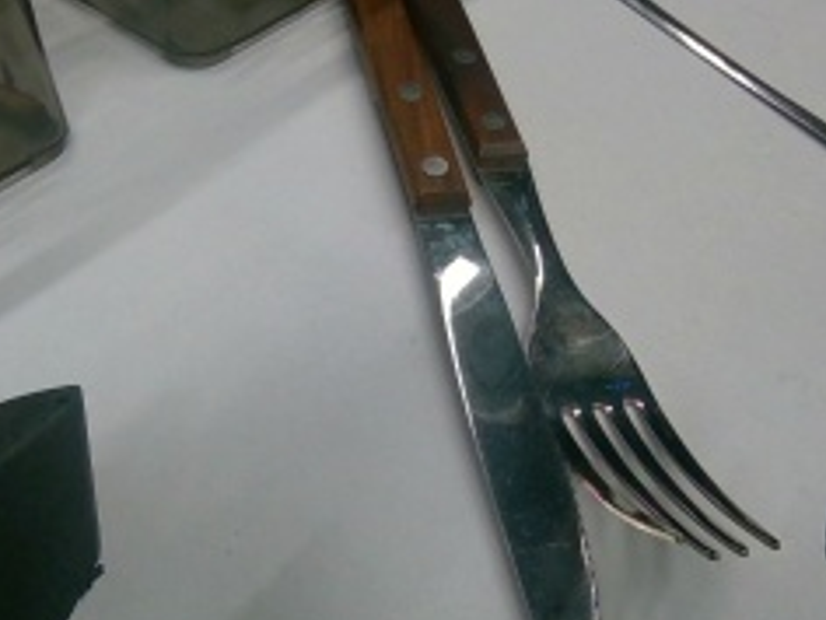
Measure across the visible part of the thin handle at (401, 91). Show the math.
Real size: about 1.4 cm
Edges: (375, 101), (428, 83)
Size in the image = sqrt((428 - 375)^2 + (101 - 83)^2) = 56 px
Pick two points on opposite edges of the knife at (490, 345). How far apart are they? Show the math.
Real size: about 1.4 cm
Edges: (454, 358), (517, 337)
Size in the image = sqrt((517 - 454)^2 + (358 - 337)^2) = 66 px
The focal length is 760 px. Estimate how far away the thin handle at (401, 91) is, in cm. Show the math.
Depth = focal length * real size / size in the image = 760 * 1.4 / 56 = 19.0 cm
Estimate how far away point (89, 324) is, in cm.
15.4
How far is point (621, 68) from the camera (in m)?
0.219
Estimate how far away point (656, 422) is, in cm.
14.6
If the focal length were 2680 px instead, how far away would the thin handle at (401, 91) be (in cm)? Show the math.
Depth = focal length * real size / size in the image = 2680 * 1.4 / 56 = 67.0 cm
